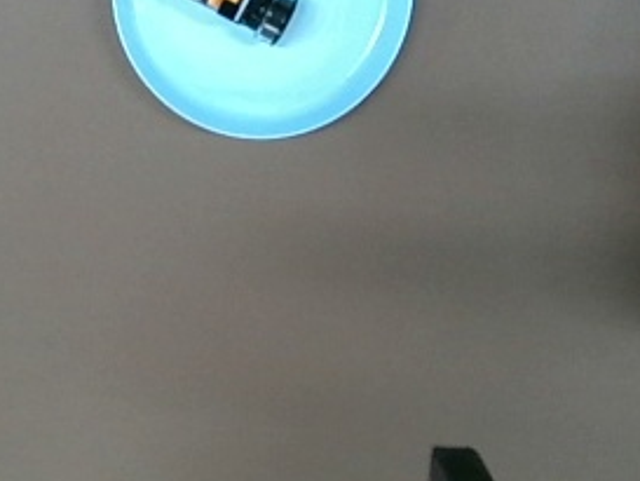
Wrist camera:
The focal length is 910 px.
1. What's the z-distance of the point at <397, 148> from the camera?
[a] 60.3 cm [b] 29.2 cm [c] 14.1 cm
a
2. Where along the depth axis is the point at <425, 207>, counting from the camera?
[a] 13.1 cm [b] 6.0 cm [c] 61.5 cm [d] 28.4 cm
c
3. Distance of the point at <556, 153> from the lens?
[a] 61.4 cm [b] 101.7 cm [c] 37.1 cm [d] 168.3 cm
a
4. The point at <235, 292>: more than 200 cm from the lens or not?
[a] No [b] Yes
a
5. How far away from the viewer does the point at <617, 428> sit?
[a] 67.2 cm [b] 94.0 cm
a
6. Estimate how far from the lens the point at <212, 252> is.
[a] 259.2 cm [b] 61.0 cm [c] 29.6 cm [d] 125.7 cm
b
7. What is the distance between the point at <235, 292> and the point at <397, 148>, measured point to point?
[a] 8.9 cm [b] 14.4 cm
b
